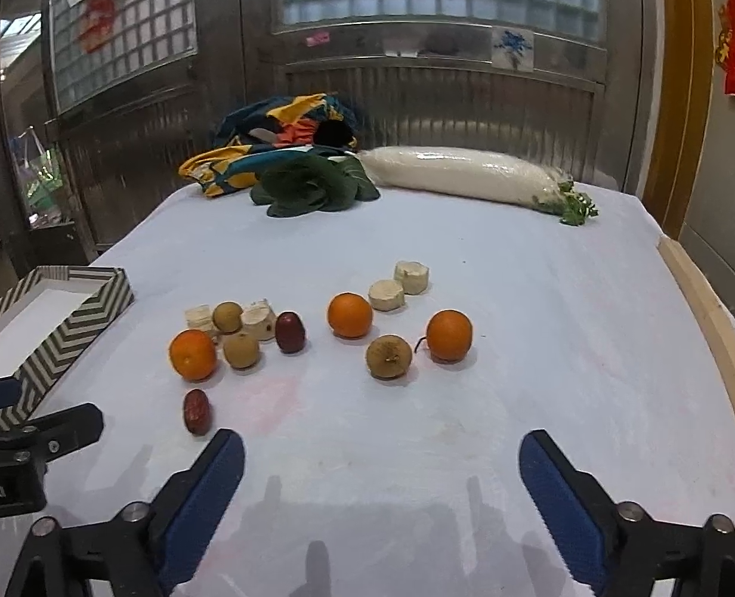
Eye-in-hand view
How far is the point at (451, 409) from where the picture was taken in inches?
about 8.2 inches
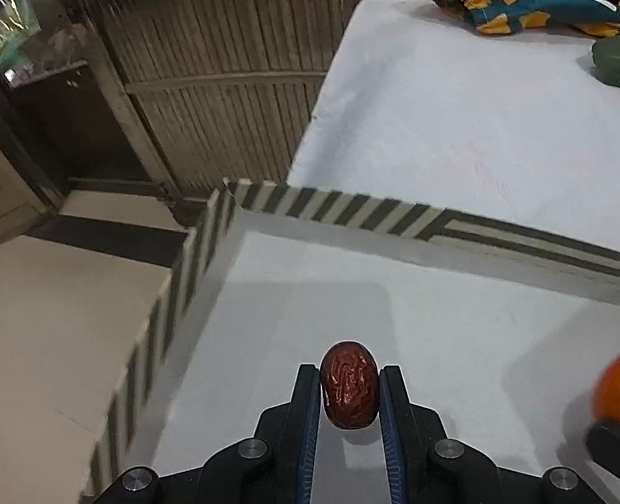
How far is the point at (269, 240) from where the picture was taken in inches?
about 7.5 inches
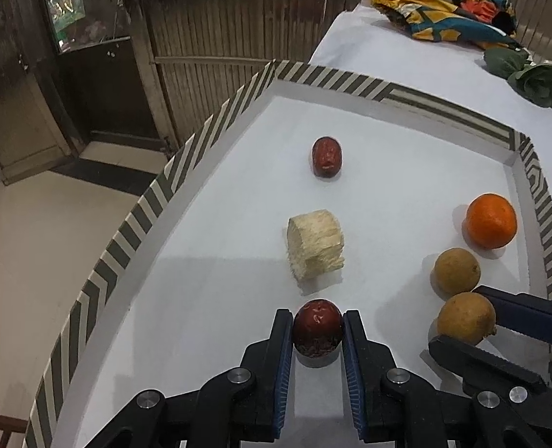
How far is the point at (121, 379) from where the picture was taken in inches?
about 4.7 inches
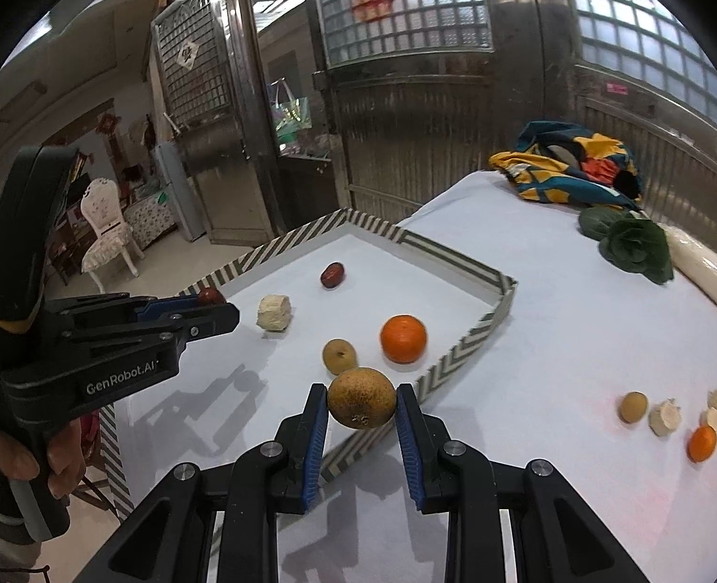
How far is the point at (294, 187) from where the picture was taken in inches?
about 69.3 inches
